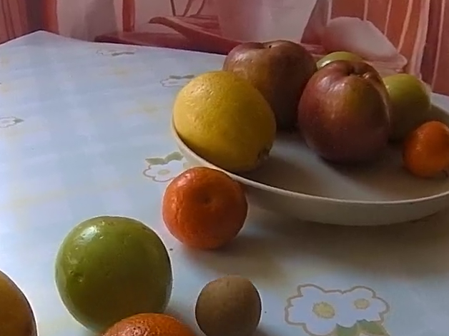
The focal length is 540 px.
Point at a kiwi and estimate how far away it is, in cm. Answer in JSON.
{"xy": [229, 307], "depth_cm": 19.3}
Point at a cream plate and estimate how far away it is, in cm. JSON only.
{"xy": [292, 194], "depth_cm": 24.1}
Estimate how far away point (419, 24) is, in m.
0.508
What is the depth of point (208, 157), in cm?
29.1
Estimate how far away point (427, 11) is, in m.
0.494
